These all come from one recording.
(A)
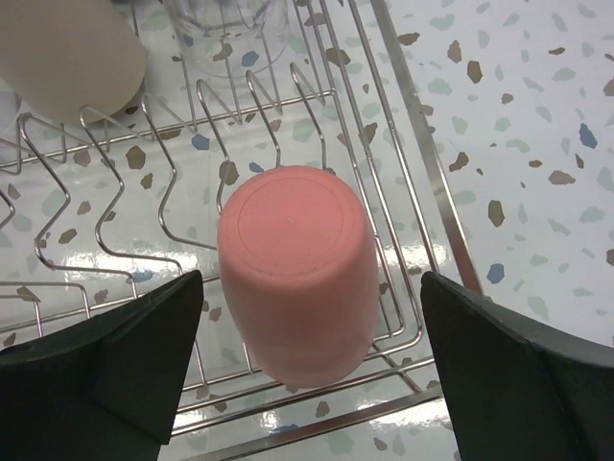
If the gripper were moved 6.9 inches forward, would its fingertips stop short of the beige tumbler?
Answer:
No
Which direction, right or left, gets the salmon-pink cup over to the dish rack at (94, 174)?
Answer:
Left
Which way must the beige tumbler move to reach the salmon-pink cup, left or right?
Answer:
Right
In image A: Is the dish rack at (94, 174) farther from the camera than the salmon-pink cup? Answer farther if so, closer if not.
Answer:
Farther
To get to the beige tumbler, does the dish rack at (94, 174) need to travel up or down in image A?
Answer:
Up
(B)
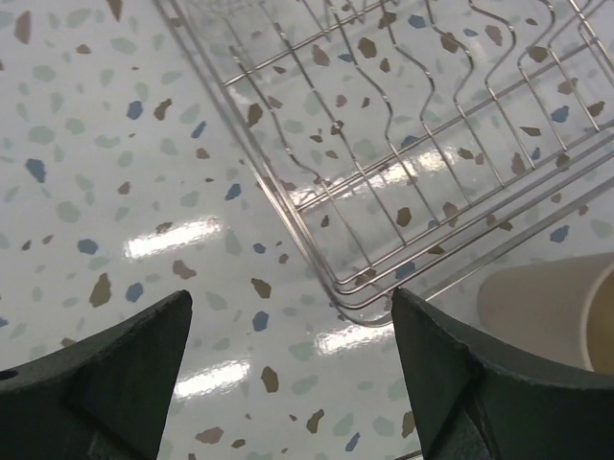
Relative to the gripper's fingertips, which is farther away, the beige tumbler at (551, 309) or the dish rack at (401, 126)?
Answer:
The dish rack
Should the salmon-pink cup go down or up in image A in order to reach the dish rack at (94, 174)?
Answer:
Up
